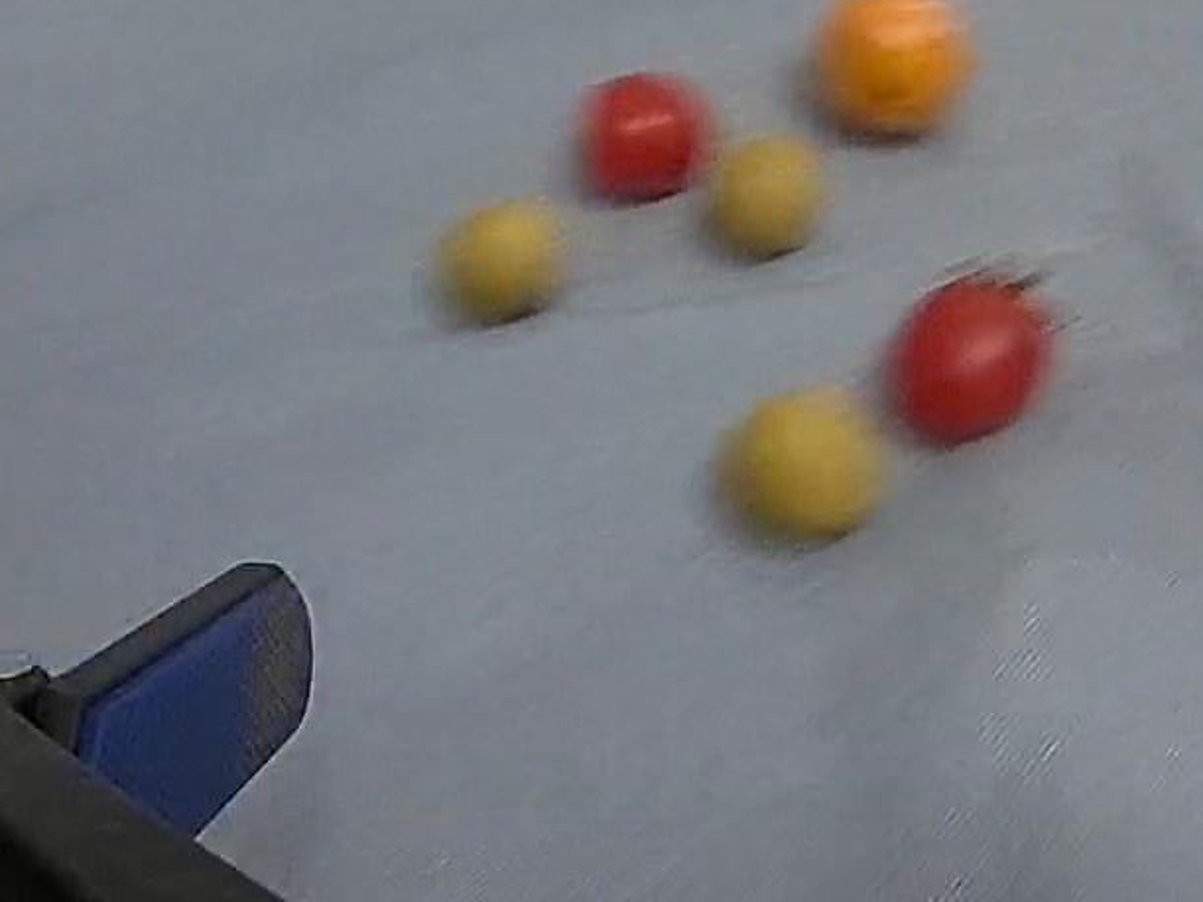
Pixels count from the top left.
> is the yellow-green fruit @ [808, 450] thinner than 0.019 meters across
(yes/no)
No.
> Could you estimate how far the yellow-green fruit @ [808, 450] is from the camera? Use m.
0.265 meters.
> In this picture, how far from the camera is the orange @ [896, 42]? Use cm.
35.1 centimeters.
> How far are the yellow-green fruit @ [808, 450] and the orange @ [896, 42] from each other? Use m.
0.123 meters.
